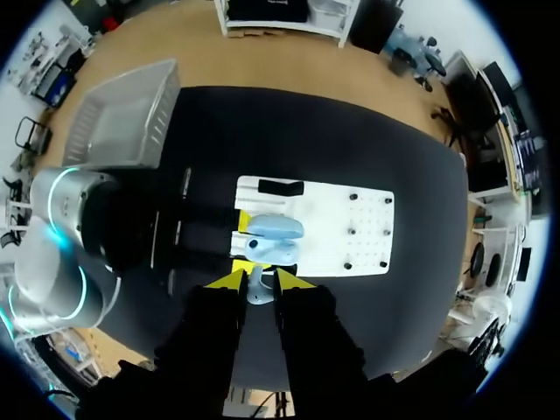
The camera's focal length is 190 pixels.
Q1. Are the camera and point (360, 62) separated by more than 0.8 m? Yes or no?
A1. Yes

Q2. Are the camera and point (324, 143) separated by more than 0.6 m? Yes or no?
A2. No

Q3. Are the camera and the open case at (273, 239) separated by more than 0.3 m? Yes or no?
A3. No

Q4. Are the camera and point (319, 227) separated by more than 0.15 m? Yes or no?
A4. Yes

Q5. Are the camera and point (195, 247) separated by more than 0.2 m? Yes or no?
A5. Yes

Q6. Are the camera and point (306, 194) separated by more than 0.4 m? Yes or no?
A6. No

